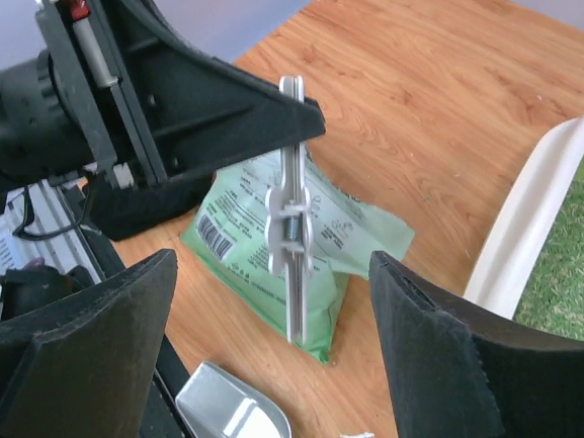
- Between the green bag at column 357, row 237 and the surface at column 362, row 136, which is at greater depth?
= surface at column 362, row 136
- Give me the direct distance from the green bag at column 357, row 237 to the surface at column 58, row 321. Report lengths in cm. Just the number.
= 34.6
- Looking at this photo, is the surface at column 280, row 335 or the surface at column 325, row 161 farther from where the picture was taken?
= surface at column 325, row 161
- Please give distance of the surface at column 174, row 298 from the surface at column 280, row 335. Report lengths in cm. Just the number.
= 15.4
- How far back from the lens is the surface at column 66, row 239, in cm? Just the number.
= 60.2
